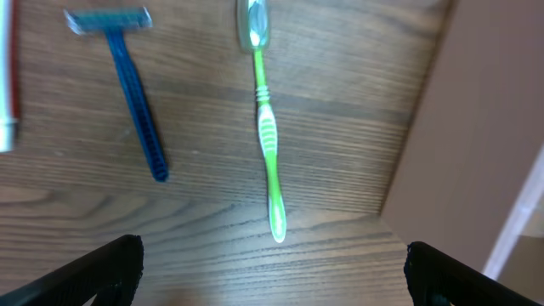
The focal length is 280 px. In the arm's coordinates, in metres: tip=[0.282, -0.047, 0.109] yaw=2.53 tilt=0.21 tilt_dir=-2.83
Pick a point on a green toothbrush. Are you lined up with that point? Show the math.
Green toothbrush: at (265, 135)
Where the gripper would land: (251, 151)
Gap right in the picture ≈ 0.009 m
Gap up in the picture ≈ 0.015 m
Picture right, in the arm's axes = (cos(yaw), sin(yaw)) = (cos(2.53), sin(2.53)) = (-0.819, 0.574)
Picture up, in the arm's axes = (-sin(yaw), cos(yaw)) = (-0.574, -0.819)
Move = gap right * picture right + gap up * picture up = 0.009 * (-0.819, 0.574) + 0.015 * (-0.574, -0.819) = (-0.016, -0.007) m
Goal = tip + move = (0.282, -0.047) + (-0.016, -0.007) = (0.266, -0.054) m
Length of the move = sqrt((-0.016)^2 + (-0.007)^2) = 0.017 m
Lined up (within 0.02 m)? 0.017 < 0.02, so yes
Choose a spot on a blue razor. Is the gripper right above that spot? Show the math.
Blue razor: at (136, 101)
Where the gripper would land: (251, 151)
Gap right in the picture ≈ -0.079 m
Gap up in the picture ≈ 0.039 m
Picture right, in the arm's axes = (cos(yaw), sin(yaw)) = (cos(2.53), sin(2.53)) = (-0.819, 0.574)
Picture up, in the arm's axes = (-sin(yaw), cos(yaw)) = (-0.574, -0.819)
Move = gap right * picture right + gap up * picture up = -0.079 * (-0.819, 0.574) + 0.039 * (-0.574, -0.819) = (0.042, -0.077) m
Goal = tip + move = (0.282, -0.047) + (0.042, -0.077) = (0.324, -0.124) m
Length of the move = sqrt(0.042^2 + (-0.077)^2) = 0.088 m
Lined up (within 0.02 m)? 0.088 >= 0.02, so no
